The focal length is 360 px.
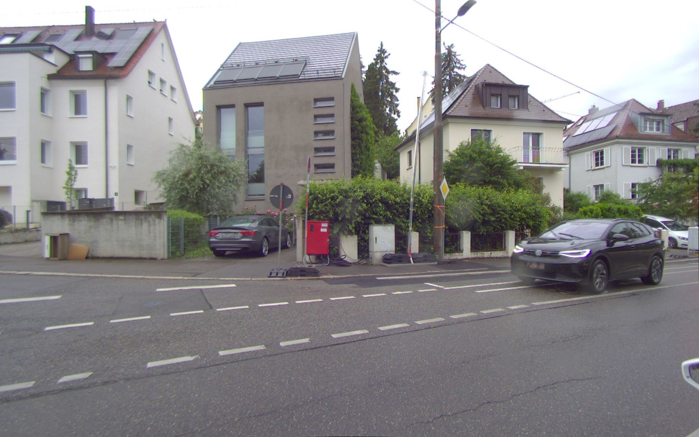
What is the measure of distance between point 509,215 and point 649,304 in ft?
28.0

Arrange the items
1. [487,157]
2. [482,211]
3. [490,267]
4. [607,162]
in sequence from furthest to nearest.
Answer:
1. [607,162]
2. [487,157]
3. [482,211]
4. [490,267]

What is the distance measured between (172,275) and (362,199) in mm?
5898

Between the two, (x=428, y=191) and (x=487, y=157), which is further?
(x=487, y=157)

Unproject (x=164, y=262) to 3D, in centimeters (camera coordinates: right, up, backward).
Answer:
(-533, -113, -1017)

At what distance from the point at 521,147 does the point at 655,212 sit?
10.4m

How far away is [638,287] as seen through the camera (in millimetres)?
8319

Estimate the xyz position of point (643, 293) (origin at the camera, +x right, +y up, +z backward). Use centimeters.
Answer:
(614, -147, -756)

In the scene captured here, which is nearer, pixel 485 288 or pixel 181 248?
pixel 485 288

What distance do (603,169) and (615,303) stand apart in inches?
1231

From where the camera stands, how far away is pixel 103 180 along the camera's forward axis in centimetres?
2191

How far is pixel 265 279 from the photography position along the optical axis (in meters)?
8.26

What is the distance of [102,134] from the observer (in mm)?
21887

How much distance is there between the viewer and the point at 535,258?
8629 millimetres

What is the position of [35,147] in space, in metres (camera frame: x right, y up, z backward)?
(-18.50, 4.12, -20.96)

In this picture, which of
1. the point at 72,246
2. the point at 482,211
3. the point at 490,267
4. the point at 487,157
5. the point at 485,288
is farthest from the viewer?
the point at 487,157

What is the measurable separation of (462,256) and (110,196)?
1878cm

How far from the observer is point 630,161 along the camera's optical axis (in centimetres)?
3172

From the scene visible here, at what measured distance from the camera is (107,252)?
458 inches

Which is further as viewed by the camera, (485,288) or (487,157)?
(487,157)

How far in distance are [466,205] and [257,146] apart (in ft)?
38.2

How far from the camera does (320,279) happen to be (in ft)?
27.9

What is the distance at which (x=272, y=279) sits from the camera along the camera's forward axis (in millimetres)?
8396
